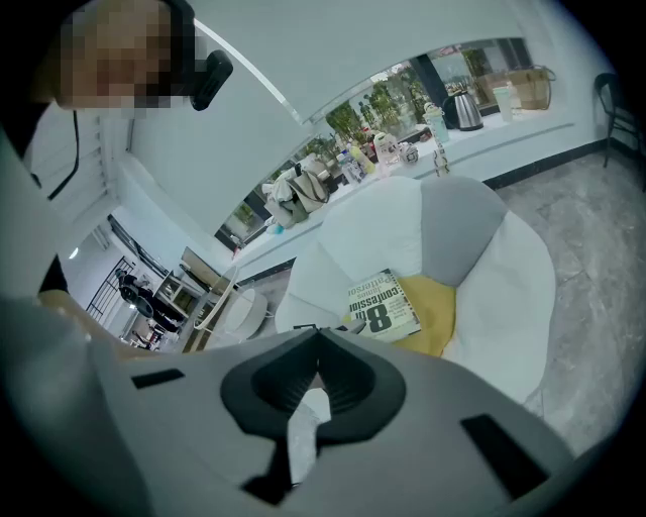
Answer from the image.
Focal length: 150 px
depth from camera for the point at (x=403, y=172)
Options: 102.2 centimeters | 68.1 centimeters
68.1 centimeters
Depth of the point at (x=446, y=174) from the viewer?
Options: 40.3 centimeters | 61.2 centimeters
61.2 centimeters
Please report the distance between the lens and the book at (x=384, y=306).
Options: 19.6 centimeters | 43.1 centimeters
43.1 centimeters
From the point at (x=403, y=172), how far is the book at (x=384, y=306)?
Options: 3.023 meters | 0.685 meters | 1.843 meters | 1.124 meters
0.685 meters
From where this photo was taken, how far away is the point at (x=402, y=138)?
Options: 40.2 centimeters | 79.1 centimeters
79.1 centimeters
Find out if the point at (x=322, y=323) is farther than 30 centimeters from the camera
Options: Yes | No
Yes
